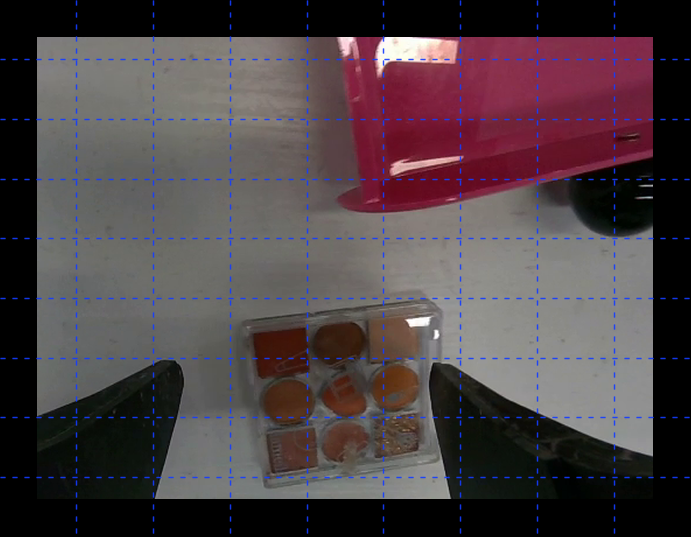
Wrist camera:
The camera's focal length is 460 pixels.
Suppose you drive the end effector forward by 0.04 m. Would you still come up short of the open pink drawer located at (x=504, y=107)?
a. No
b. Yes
b
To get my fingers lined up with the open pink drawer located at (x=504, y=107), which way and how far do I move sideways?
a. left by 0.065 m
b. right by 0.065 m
b
